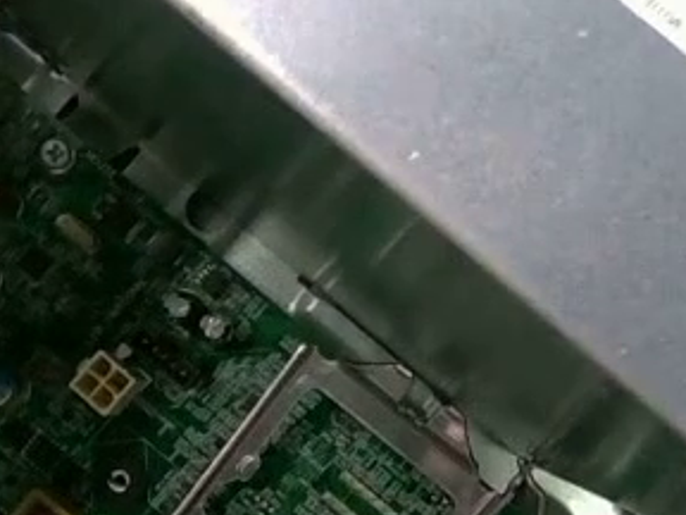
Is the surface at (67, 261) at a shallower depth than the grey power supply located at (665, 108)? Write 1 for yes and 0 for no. 0
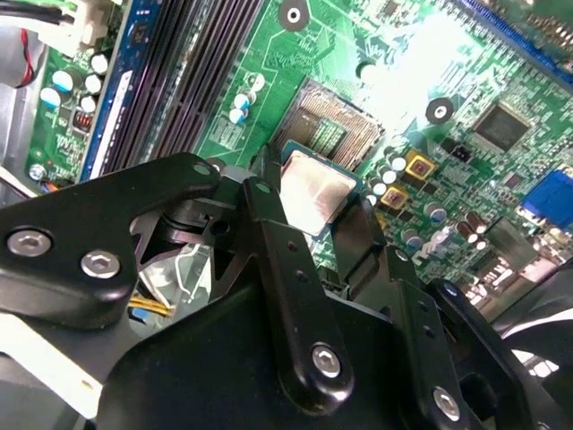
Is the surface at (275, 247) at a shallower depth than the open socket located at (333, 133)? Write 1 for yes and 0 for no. 1
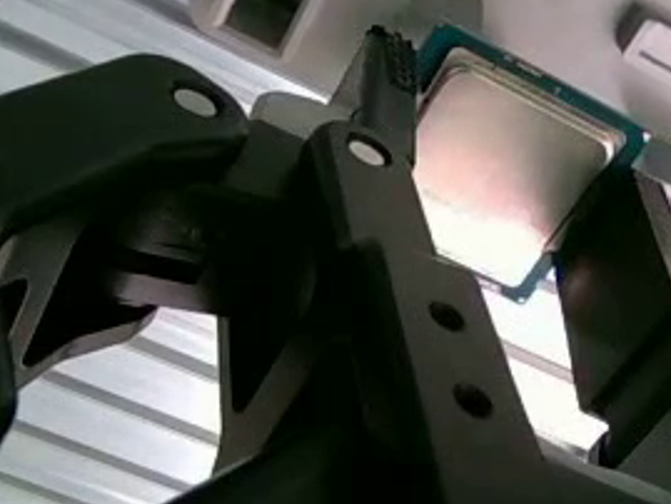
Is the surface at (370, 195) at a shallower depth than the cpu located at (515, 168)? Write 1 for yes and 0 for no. 1
